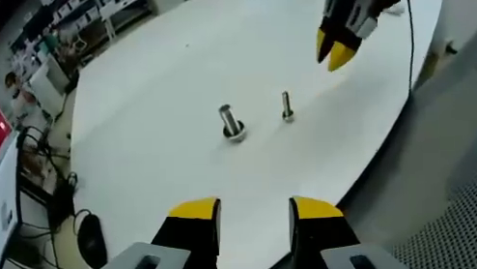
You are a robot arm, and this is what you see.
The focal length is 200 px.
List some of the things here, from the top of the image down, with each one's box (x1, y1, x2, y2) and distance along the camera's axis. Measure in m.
silver metal bolt: [282, 91, 294, 122]; 0.333 m
silver metal bolt: [219, 105, 240, 136]; 0.307 m

